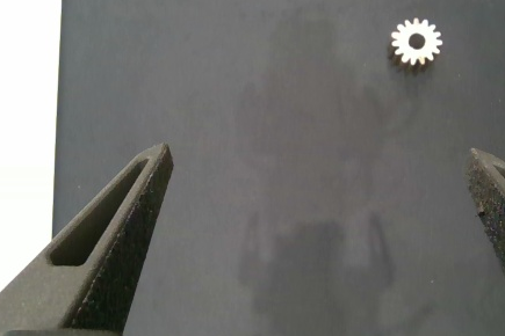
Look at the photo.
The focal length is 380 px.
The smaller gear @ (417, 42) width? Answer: It's about 42 millimetres across.
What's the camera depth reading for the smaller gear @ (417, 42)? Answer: The smaller gear @ (417, 42) sits about 335 millimetres away.
